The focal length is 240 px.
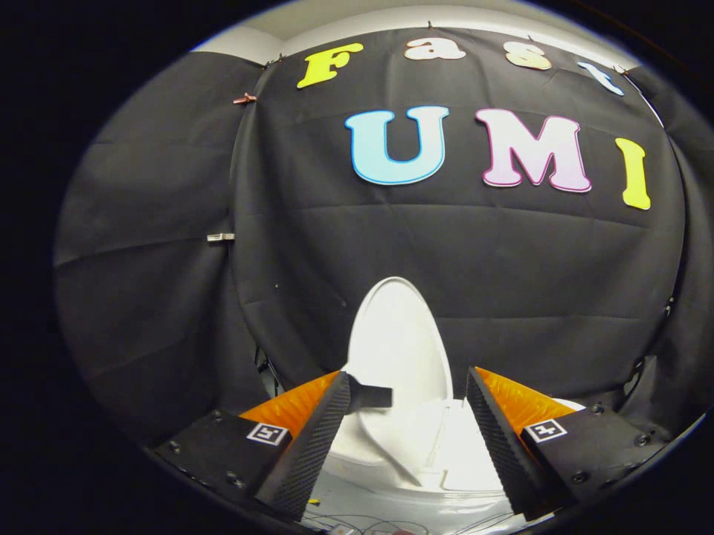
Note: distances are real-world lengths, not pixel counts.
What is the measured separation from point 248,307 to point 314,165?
25.98 inches

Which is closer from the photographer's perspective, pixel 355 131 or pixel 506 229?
pixel 506 229

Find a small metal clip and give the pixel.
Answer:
(220, 237)

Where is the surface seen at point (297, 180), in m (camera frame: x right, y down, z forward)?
(-0.220, -0.347, 0.793)

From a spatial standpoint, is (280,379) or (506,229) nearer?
(506,229)

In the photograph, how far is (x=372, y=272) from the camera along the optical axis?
0.761m

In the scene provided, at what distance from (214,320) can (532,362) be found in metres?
1.217

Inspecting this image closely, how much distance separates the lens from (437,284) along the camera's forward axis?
0.700 metres

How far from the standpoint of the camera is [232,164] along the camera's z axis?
2.772 ft

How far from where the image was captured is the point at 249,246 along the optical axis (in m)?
0.884

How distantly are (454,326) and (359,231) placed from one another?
17.98 inches

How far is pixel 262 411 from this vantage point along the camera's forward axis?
3.83 inches

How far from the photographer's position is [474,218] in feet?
2.069

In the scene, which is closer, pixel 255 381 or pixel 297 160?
pixel 297 160

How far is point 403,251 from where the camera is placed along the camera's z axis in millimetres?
719

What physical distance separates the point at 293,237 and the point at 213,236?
0.347 m

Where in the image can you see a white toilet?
[441, 445]

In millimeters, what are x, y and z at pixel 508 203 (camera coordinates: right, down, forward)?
(425, -221, 584)

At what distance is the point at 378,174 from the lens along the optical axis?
27.57 inches
